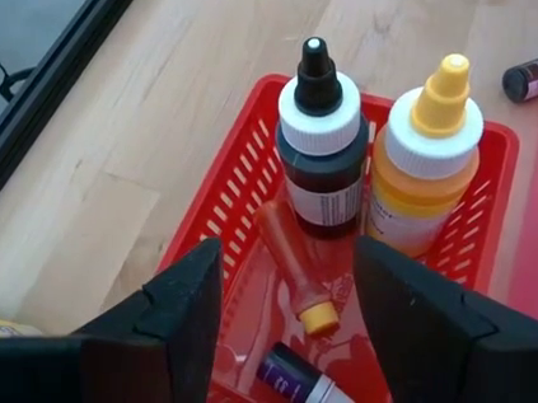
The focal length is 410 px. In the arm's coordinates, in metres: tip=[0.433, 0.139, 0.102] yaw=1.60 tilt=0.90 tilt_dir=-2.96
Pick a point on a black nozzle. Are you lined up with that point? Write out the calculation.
Black nozzle: pixel (318, 85)
Going straight down, the gripper lands at: (307, 317)
Offset right in the image ≈ 0.012 m
Offset up in the image ≈ 0.047 m
Image right, in the arm's axes = (cos(yaw), sin(yaw)) = (cos(1.60), sin(1.60)) = (-0.029, 1.000)
Image up, in the arm's axes = (-sin(yaw), cos(yaw)) = (-1.000, -0.029)
Move = offset right × image right + offset up × image up = 0.012 × (-0.029, 1.000) + 0.047 × (-1.000, -0.029) = (-0.047, 0.011) m
New position = tip + move = (0.433, 0.139) + (-0.047, 0.011) = (0.386, 0.150) m
Distance to move = √((-0.047)² + 0.011²) = 0.048 m
Lined up (within 0.02 m)? 0.048 ≥ 0.02, so no
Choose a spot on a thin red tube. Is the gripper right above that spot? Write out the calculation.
Thin red tube: pixel (294, 267)
Going straight down, the gripper lands at: (307, 317)
Offset right in the image ≈ -0.004 m
Offset up in the image ≈ 0.023 m
Image right, in the arm's axes = (cos(yaw), sin(yaw)) = (cos(1.60), sin(1.60)) = (-0.029, 1.000)
Image up, in the arm's axes = (-sin(yaw), cos(yaw)) = (-1.000, -0.029)
Move = offset right × image right + offset up × image up = -0.004 × (-0.029, 1.000) + 0.023 × (-1.000, -0.029) = (-0.023, -0.005) m
New position = tip + move = (0.433, 0.139) + (-0.023, -0.005) = (0.410, 0.134) m
Distance to move = √((-0.023)² + (-0.005)²) = 0.024 m
Lined up (within 0.02 m)? 0.024 ≥ 0.02, so no
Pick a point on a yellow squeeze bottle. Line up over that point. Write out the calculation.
Yellow squeeze bottle: pixel (425, 155)
Going straight down, the gripper lands at: (307, 317)
Offset right in the image ≈ 0.041 m
Offset up in the image ≈ 0.027 m
Image right, in the arm's axes = (cos(yaw), sin(yaw)) = (cos(1.60), sin(1.60)) = (-0.029, 1.000)
Image up, in the arm's axes = (-sin(yaw), cos(yaw)) = (-1.000, -0.029)
Move = offset right × image right + offset up × image up = 0.041 × (-0.029, 1.000) + 0.027 × (-1.000, -0.029) = (-0.028, 0.040) m
New position = tip + move = (0.433, 0.139) + (-0.028, 0.040) = (0.405, 0.179) m
Distance to move = √((-0.028)² + 0.040²) = 0.049 m
Lined up before moving (within 0.02 m)? 0.049 ≥ 0.02, so no
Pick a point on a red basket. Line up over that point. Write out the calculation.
Red basket: pixel (244, 181)
Going straight down, the gripper lands at: (307, 317)
Offset right in the image ≈ -0.025 m
Offset up in the image ≈ 0.061 m
Image right, in the arm's axes = (cos(yaw), sin(yaw)) = (cos(1.60), sin(1.60)) = (-0.029, 1.000)
Image up, in the arm's axes = (-sin(yaw), cos(yaw)) = (-1.000, -0.029)
Move = offset right × image right + offset up × image up = -0.025 × (-0.029, 1.000) + 0.061 × (-1.000, -0.029) = (-0.060, -0.027) m
New position = tip + move = (0.433, 0.139) + (-0.060, -0.027) = (0.373, 0.112) m
Distance to move = √((-0.060)² + (-0.027)²) = 0.066 m
Lined up before moving (within 0.02 m)? 0.066 ≥ 0.02, so no
